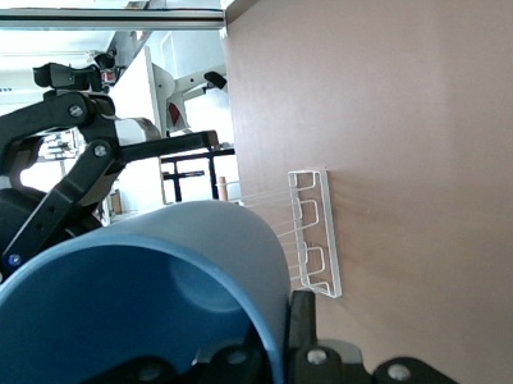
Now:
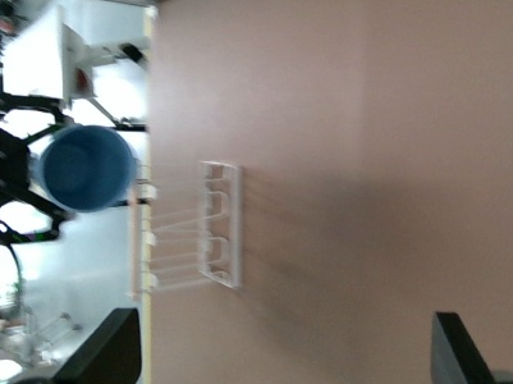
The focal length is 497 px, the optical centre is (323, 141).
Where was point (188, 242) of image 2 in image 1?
[288, 255]
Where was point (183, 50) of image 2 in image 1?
[257, 64]
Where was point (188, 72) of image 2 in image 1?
[264, 85]
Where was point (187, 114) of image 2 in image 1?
[269, 127]
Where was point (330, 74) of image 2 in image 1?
[405, 58]
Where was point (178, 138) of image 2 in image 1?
[264, 153]
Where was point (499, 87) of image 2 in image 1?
out of view
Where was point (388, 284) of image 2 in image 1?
[501, 279]
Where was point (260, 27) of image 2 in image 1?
[326, 24]
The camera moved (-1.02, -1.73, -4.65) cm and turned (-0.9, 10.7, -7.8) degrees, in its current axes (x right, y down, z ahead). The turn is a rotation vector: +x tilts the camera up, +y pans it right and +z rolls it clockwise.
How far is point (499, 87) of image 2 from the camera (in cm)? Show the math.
In image 1: out of view, so can't triangulate
Estimated depth ≈ 51.5 cm
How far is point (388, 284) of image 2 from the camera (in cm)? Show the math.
In image 1: (501, 279)
Lens distortion: small
Corrected for the turn = (501, 279) rotated by (0.9, -10.7, 7.8) degrees = (383, 280)
Parallax in x = 383 − 388 = -5 px, too small to triangulate
Estimated depth ≈ 63.7 cm
